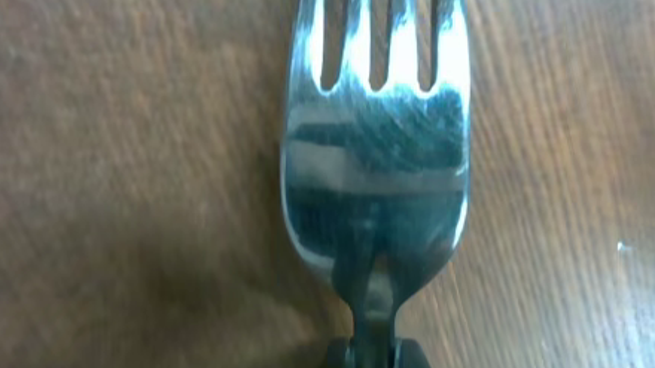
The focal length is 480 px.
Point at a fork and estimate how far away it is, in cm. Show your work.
Position in the image: (377, 142)
Opposite edges: (282, 185), (468, 183)
Apparent size = √((468 − 282)² + (185 − 183)²) = 186 px
Real size ≈ 3.1 cm
Depth = focal length × real size / apparent size = 480 × 3.1 / 186 = 8.0 cm
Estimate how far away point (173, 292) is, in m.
0.094
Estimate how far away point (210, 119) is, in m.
0.086
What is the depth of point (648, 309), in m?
0.109
